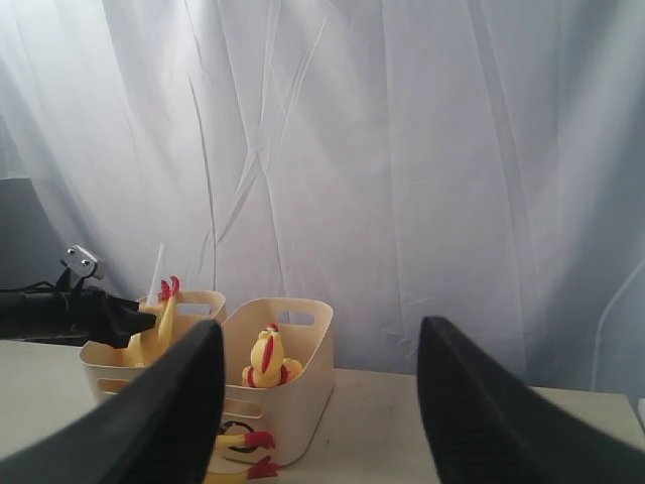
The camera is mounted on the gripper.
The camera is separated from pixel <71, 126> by 109.9 centimeters.
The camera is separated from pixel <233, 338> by 86.3 centimeters.
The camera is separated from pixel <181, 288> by 115.3 centimeters.
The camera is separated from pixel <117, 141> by 106.2 centimeters.
